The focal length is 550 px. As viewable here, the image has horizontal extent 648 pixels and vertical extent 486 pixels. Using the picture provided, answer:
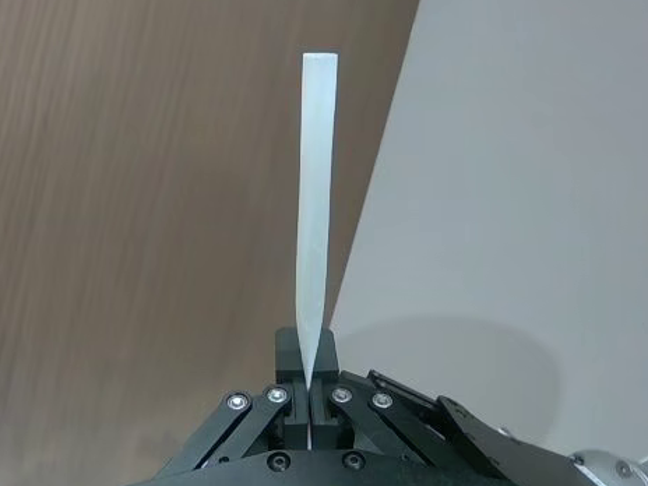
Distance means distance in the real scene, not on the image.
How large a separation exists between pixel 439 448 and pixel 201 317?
45.9 centimetres

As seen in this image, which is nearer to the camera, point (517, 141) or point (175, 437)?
point (175, 437)

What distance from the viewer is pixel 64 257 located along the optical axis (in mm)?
405

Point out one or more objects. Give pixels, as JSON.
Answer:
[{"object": "straw", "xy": [314, 208]}]

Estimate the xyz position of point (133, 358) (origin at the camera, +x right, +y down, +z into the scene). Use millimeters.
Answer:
(-179, 108, 508)

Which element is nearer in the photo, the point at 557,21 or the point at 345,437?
the point at 345,437

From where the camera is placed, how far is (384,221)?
0.861m

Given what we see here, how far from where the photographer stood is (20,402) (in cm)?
41.0

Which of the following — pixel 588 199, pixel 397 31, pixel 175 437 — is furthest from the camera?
pixel 397 31

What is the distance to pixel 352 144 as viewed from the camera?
77.3cm

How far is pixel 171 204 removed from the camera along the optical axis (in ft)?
1.602

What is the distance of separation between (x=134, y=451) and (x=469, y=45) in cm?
68.2

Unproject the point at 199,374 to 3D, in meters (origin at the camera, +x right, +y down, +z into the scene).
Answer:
(-0.141, 0.148, 0.613)

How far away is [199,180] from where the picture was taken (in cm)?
51.1

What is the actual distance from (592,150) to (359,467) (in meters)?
0.701

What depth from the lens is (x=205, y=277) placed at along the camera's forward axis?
1.865 ft

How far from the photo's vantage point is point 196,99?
47.4 centimetres

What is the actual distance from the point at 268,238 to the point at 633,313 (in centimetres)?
47.2
